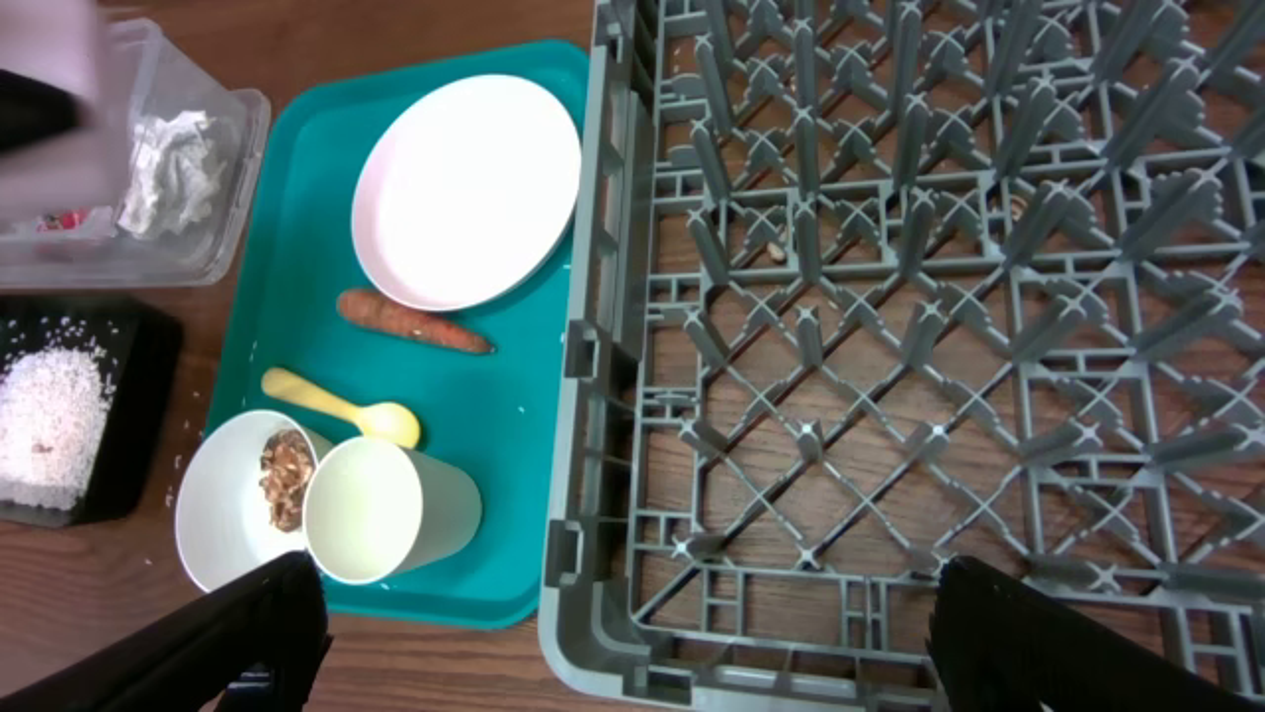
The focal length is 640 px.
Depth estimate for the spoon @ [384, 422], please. 0.436m
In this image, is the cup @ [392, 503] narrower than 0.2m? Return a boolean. true
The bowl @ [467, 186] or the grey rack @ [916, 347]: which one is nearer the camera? the grey rack
